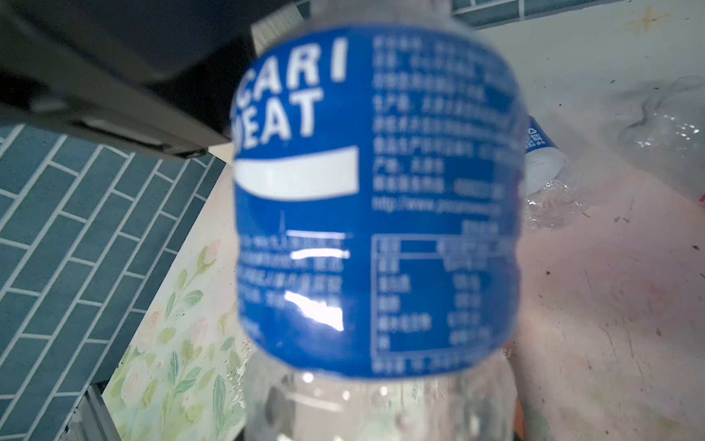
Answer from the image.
I want the depth gap: how far behind the spot at pixel 691,286 is the spot at pixel 616,130? Reply in plain English.
How much farther the spot at pixel 616,130 is than the spot at pixel 691,286 from the camera: 2.6 inches.
Quick check: how far is the spot at pixel 596,339 from the spot at pixel 130,207? Reply in plain English.
From the spot at pixel 596,339 to the spot at pixel 130,207 it is 28.3 inches.
I'd like the distance from the camera to the spot at pixel 585,435. Reply in plain English.
The spot at pixel 585,435 lies at roughly 6.8 inches from the camera.
What depth would a depth sensor at the camera report for the spot at pixel 166,382? Reply in plain English.
The camera sees the spot at pixel 166,382 at a depth of 17.2 inches.
Where along the depth axis is the spot at pixel 130,207, counting from the camera? Reply in plain English.
The camera is separated from the spot at pixel 130,207 by 22.0 inches.
is the spot at pixel 596,339 nearer to camera compared to the spot at pixel 569,13
Reply YES or NO.
YES
Now find how far the spot at pixel 691,286 is from the spot at pixel 616,130. Reply in plain English.
The distance separating the spot at pixel 616,130 and the spot at pixel 691,286 is roughly 5.5 inches.
